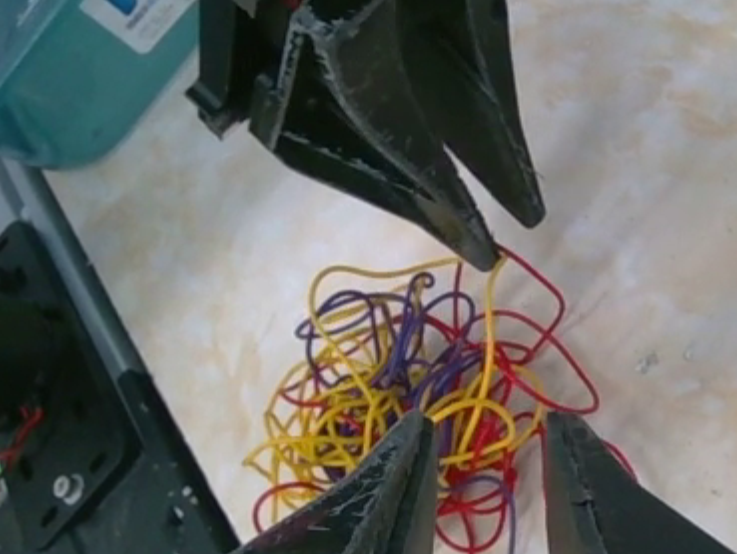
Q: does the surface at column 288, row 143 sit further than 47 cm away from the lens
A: No
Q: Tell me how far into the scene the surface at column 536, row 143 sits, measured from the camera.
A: 34.4 cm
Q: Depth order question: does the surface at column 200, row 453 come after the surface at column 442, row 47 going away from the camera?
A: Yes
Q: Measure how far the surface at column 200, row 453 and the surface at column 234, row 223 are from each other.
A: 11.2 cm
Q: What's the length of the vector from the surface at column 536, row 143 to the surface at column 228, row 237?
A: 16.5 cm
